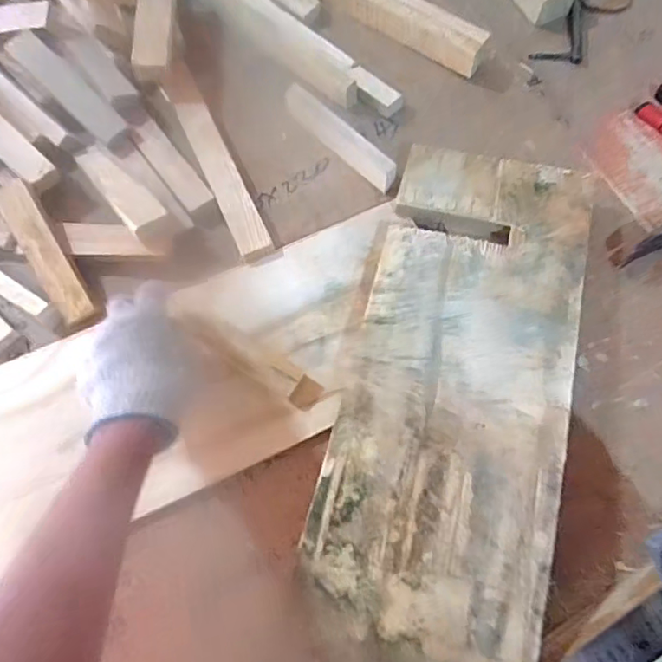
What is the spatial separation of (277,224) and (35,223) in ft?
0.797

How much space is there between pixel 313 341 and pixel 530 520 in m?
0.262

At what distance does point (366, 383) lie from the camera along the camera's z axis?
0.503 m

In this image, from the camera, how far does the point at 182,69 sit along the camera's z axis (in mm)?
704

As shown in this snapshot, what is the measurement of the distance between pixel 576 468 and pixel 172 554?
38.9cm

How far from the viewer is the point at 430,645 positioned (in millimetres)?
408

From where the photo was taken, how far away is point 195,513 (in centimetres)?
50.0

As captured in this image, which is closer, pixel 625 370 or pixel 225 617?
pixel 225 617

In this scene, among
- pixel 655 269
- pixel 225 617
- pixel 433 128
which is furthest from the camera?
pixel 433 128

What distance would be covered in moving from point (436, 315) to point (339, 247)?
0.140 m

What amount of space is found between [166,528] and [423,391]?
0.266 metres

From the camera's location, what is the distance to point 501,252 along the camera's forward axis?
1.810 ft

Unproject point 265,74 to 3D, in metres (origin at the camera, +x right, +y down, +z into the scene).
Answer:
(-0.077, -0.307, 0.689)

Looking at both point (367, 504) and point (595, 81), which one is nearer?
point (367, 504)

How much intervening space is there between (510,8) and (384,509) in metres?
0.664

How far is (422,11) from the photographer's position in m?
0.672

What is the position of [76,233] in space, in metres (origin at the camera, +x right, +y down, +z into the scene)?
(-0.267, -0.101, 0.599)

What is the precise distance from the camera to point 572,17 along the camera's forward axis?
0.716 m

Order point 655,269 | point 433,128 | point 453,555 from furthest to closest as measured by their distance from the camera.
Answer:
point 433,128 > point 655,269 > point 453,555

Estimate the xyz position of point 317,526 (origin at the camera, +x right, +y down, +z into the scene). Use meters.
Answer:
(-0.011, 0.169, 0.460)

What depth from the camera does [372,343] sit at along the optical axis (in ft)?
1.711

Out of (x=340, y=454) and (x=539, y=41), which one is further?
(x=539, y=41)

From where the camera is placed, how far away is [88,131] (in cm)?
63.4
